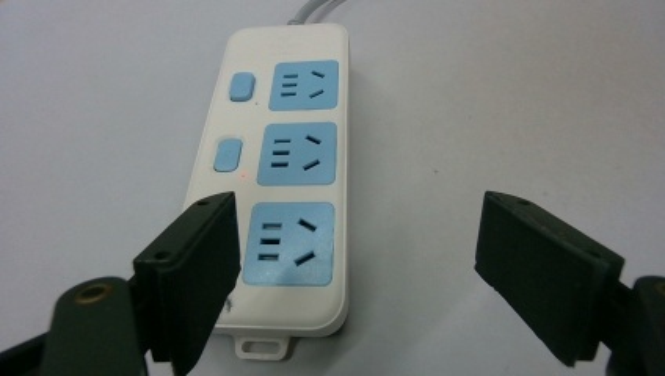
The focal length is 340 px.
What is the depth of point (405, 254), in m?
0.160
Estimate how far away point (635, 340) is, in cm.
5.7
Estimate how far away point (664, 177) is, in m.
0.170
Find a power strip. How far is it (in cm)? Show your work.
Pixel: (270, 157)
Edge pixels: (188, 191), (345, 191)
Size in the image = 345 − 188 = 157 px
Actual size ≈ 6.9 cm
Distance = focal length × actual size ÷ size in the image = 340 × 6.9 ÷ 157 = 14.9 cm
